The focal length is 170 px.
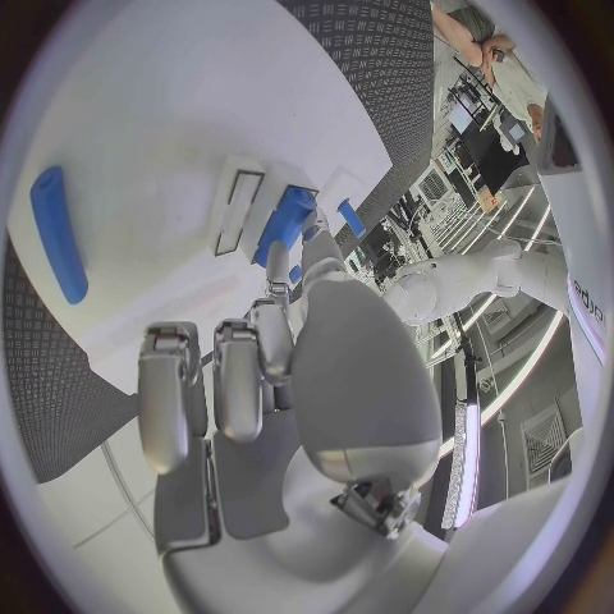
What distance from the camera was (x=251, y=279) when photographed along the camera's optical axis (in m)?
0.217

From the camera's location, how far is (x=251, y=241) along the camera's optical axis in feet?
0.410

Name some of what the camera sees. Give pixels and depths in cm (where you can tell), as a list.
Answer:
- loose blue bar (60, 233)
- slotted white insert (238, 206): 9.3 cm

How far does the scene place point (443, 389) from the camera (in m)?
2.136

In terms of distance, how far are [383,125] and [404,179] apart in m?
0.300

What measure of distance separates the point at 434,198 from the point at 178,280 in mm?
3278

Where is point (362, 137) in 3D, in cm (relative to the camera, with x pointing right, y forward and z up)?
(6.0, 13.2, 13.3)

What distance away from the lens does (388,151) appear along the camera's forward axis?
0.192m

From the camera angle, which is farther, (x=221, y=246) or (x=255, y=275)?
(x=255, y=275)

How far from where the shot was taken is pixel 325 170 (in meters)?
0.140

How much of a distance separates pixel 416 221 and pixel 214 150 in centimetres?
77.7

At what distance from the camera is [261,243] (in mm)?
128

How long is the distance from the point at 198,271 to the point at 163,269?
0.034 m

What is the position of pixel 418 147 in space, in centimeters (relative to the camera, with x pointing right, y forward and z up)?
(24.4, 25.0, 26.4)

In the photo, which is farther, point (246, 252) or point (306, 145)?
point (246, 252)

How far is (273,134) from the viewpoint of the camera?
8.0 centimetres

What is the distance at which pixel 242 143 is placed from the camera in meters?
0.073

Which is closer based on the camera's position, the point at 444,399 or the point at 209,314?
the point at 209,314
